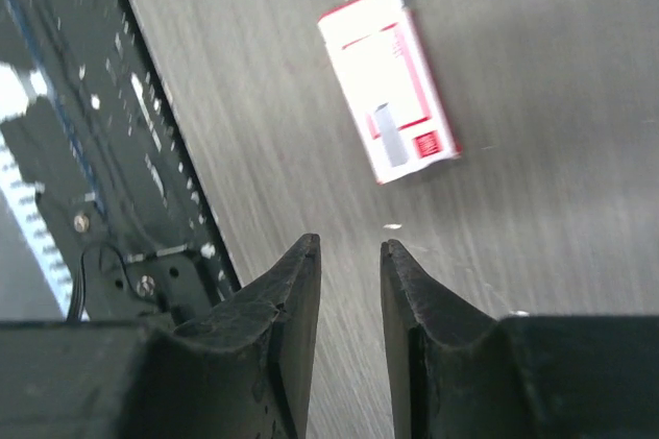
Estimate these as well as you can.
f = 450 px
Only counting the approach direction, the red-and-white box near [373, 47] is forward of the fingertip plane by 0.088 m.
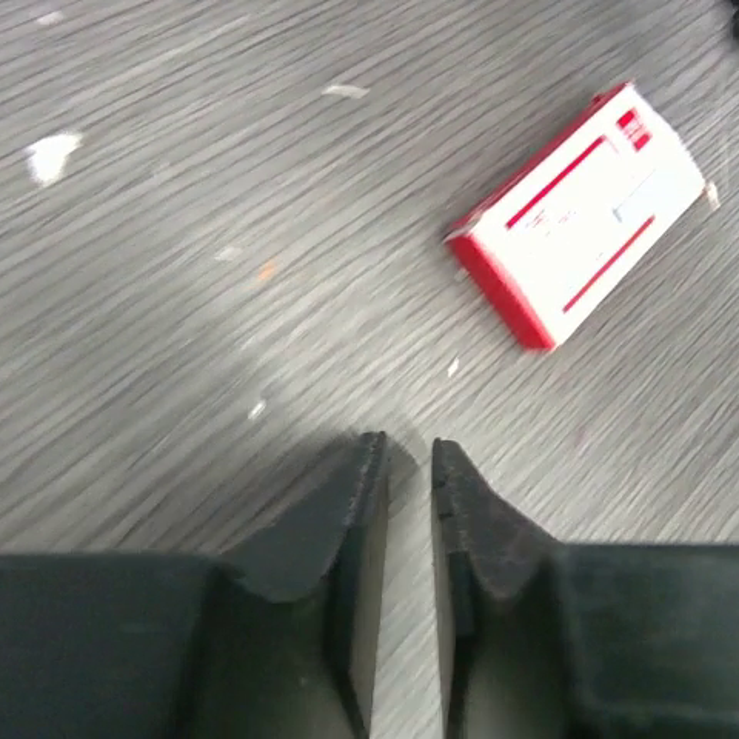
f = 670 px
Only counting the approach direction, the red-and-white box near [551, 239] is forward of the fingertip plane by 0.046 m.
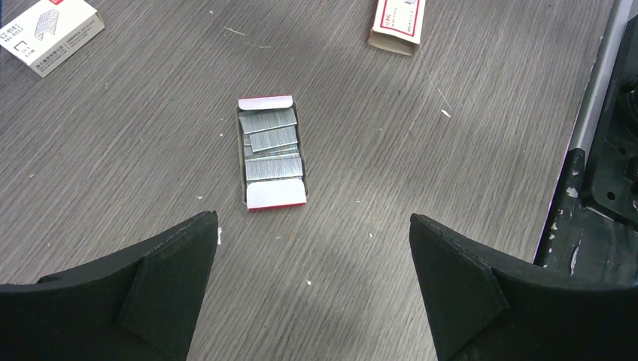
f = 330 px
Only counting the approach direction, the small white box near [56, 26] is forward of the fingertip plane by 0.130 m.
